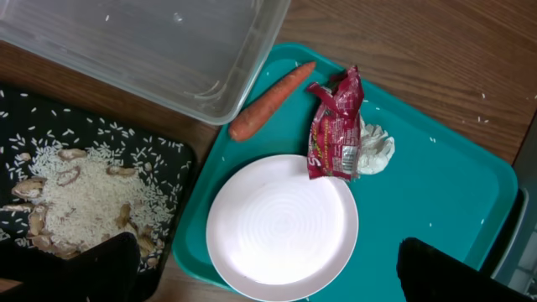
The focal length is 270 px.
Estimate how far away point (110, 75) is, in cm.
29.5
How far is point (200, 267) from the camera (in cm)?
33.1
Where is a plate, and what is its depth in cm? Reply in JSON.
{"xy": [282, 221], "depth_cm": 33.9}
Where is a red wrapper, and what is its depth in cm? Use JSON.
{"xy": [334, 132], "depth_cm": 31.4}
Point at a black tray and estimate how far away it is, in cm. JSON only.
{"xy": [19, 101], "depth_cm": 28.5}
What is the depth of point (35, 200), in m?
0.293
